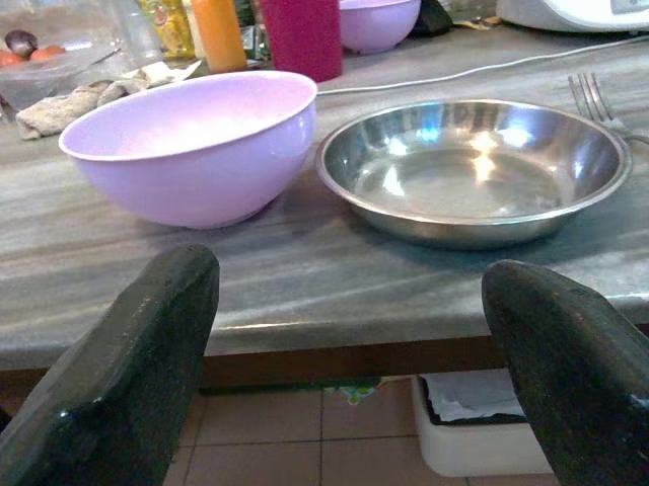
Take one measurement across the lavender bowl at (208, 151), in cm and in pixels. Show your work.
True size ≈ 12.0 cm
Edges: (88, 178), (314, 129)
Apparent size = √((314 - 88)² + (178 - 129)²) = 231 px
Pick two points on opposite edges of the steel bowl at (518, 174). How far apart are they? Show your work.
True size ≈ 14.6 cm
Edges: (318, 174), (628, 174)
Apparent size = 628 - 318 = 310 px
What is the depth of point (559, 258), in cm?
18.6
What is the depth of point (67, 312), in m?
0.200
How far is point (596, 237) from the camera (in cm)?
19.5
